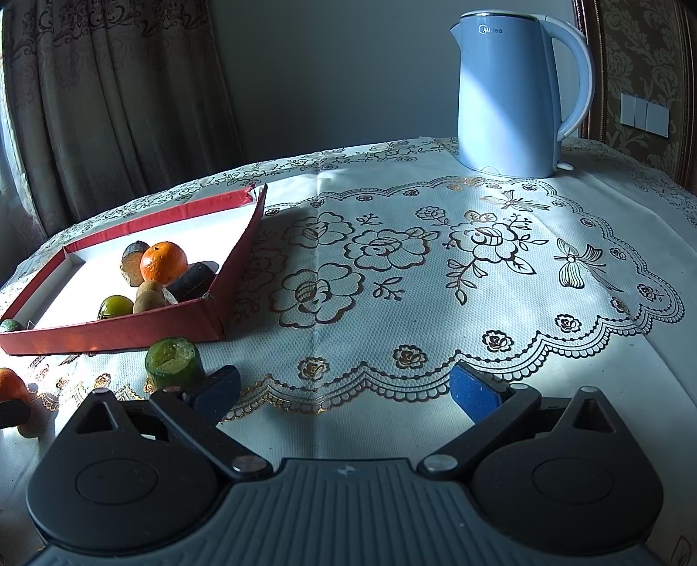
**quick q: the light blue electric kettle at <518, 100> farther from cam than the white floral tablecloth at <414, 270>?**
Yes.

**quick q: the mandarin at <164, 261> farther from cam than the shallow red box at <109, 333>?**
Yes.

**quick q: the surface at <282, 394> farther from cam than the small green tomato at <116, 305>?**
No.

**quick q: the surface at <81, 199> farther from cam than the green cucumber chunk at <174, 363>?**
Yes.

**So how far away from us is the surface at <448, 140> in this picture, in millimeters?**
520mm.

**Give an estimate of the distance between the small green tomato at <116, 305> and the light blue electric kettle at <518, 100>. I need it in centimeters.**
47.0cm.

